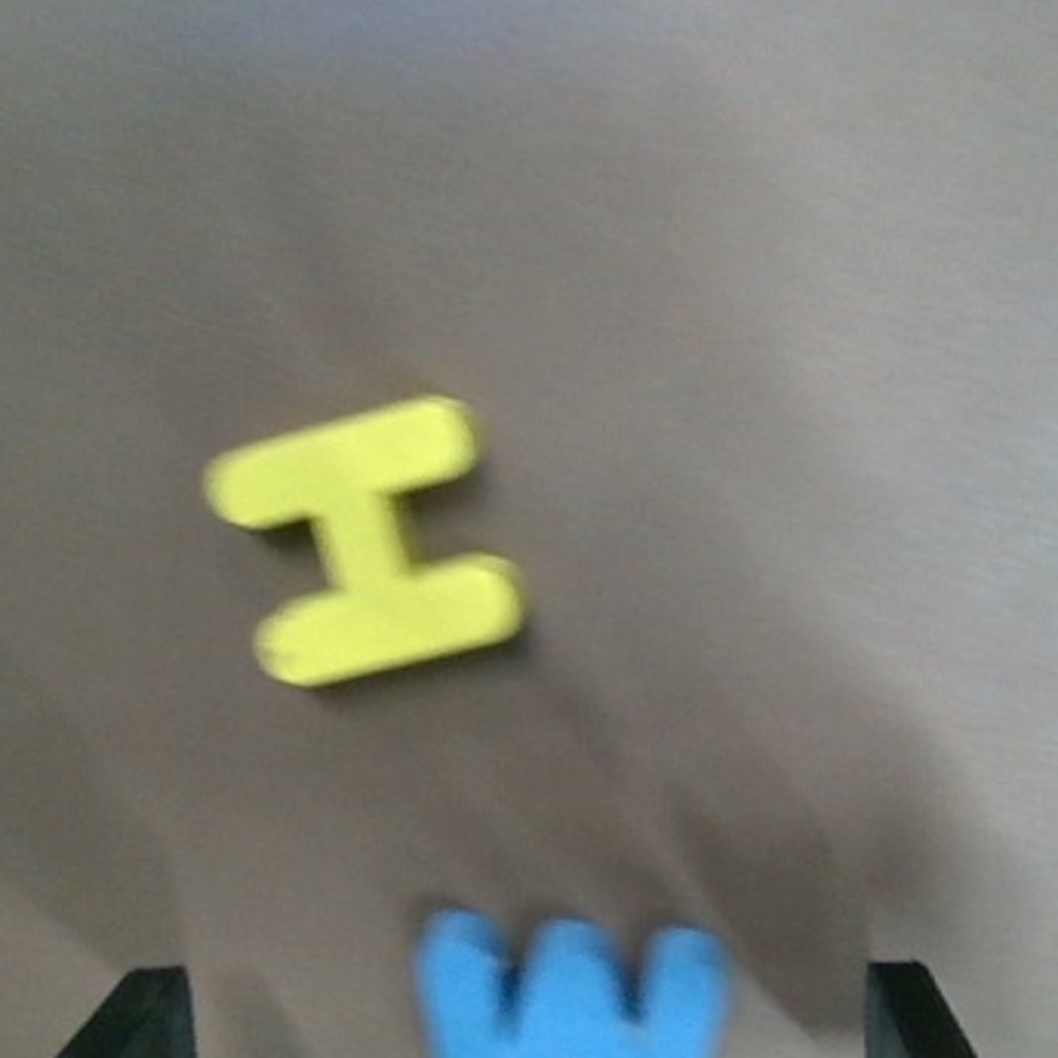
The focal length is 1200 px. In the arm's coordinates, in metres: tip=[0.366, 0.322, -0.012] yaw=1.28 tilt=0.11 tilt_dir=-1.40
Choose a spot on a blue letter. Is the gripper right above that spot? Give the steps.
Blue letter: pixel (512, 1041)
Going straight down, the gripper lands at: (531, 985)
Offset right in the picture ≈ 0.000 m
Offset up in the picture ≈ -0.002 m
Picture right, in the arm's axes = (cos(yaw), sin(yaw)) = (cos(1.28), sin(1.28)) = (0.287, 0.958)
Picture up, in the arm's axes = (-sin(yaw), cos(yaw)) = (-0.958, 0.287)
Move = offset right · picture right + offset up · picture up = 0.000 · (0.287, 0.958) + (-0.002) · (-0.958, 0.287) = (0.002, -0.001) m
Goal = tip + move = (0.366, 0.322) + (0.002, -0.001) = (0.368, 0.321) m
Distance to move = √(0.002² + (-0.001)²) = 0.002 m
Lined up (within 0.02 m)? 0.002 < 0.02, so yes
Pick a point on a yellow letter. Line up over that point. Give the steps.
Yellow letter: pixel (395, 610)
Going straight down, the gripper lands at: (531, 985)
Offset right in the picture ≈ -0.013 m
Offset up in the picture ≈ 0.055 m
Picture right, in the arm's axes = (cos(yaw), sin(yaw)) = (cos(1.28), sin(1.28)) = (0.287, 0.958)
Picture up, in the arm's axes = (-sin(yaw), cos(yaw)) = (-0.958, 0.287)
Move = offset right · picture right + offset up · picture up = -0.013 · (0.287, 0.958) + 0.055 · (-0.958, 0.287) = (-0.056, 0.003) m
Goal = tip + move = (0.366, 0.322) + (-0.056, 0.003) = (0.310, 0.325) m
Distance to move = √((-0.056)² + 0.003²) = 0.056 m
Lined up before moving (within 0.02 m)? 0.056 ≥ 0.02, so no
